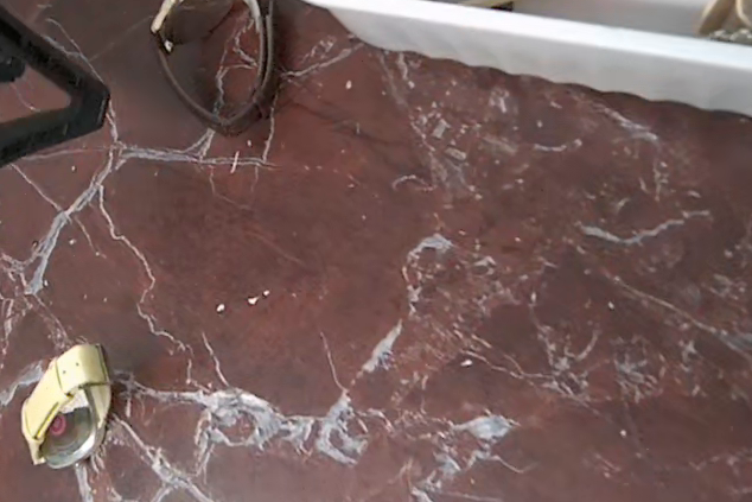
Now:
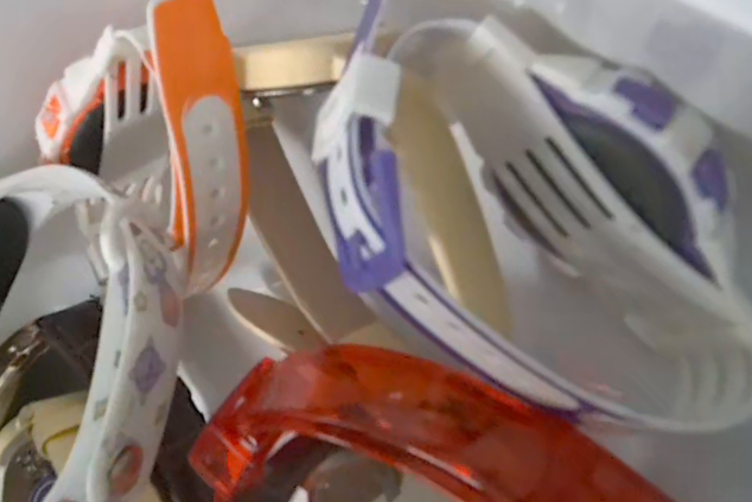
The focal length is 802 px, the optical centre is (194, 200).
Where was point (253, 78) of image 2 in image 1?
out of view
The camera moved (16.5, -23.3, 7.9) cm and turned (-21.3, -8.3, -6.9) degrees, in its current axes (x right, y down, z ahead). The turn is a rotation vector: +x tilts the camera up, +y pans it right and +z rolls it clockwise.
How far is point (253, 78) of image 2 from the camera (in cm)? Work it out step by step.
Same point in image 1: out of view, so can't triangulate
Depth by eye: about 12.8 cm
